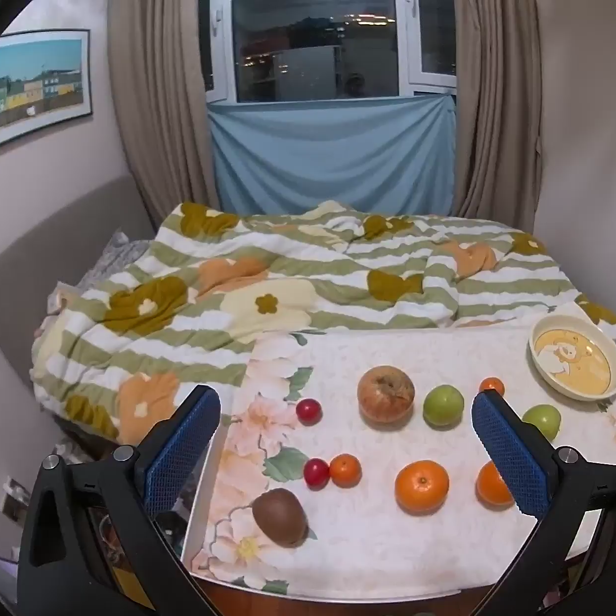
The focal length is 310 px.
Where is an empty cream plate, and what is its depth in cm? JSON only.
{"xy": [576, 364], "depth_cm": 40.4}
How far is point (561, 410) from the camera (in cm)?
34.7
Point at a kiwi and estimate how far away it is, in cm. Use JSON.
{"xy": [279, 517], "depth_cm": 23.8}
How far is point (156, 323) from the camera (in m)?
0.83
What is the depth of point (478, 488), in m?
0.27
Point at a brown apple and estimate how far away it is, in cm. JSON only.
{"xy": [385, 394], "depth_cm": 34.0}
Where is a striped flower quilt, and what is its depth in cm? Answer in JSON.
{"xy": [276, 277], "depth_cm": 96.0}
